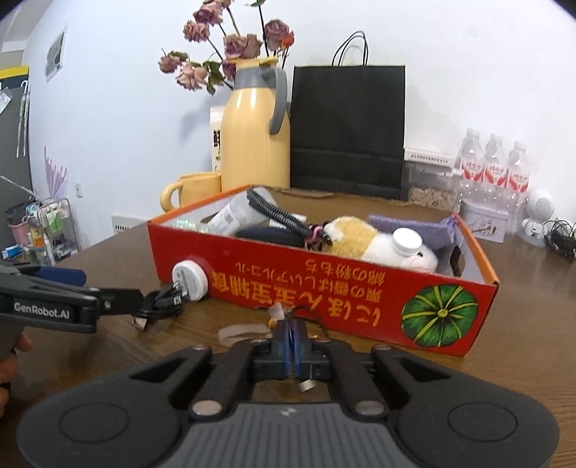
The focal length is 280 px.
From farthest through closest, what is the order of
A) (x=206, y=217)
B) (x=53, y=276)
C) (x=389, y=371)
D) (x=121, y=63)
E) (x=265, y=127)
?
(x=121, y=63)
(x=265, y=127)
(x=206, y=217)
(x=53, y=276)
(x=389, y=371)

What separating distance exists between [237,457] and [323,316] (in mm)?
184

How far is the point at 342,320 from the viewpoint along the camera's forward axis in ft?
0.69

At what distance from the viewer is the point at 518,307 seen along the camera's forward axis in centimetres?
23.6

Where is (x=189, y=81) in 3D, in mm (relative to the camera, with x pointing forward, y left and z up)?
(519, 214, 343)

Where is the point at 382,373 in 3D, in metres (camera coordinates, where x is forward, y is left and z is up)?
(0.074, -0.029, -0.042)

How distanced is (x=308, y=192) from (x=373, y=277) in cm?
26.0

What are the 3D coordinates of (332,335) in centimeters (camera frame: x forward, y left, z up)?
(21.0, -3.6, -8.1)

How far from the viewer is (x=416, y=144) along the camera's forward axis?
0.59 m

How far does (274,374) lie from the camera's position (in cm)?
8.5

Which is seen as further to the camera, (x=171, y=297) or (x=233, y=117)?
(x=233, y=117)

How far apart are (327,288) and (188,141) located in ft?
2.68

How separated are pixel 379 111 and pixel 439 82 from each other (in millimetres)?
208

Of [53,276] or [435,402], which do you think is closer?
[435,402]

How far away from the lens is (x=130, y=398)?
0.162ft

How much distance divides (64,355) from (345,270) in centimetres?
25.2

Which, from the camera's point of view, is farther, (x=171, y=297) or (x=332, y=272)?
(x=171, y=297)

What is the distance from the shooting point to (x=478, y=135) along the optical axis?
48.6 cm

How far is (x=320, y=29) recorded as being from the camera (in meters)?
0.57

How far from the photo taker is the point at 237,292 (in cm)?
24.4

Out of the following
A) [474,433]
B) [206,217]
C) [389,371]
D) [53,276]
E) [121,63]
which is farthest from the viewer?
[121,63]

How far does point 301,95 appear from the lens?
0.56m

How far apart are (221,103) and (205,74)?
0.725ft
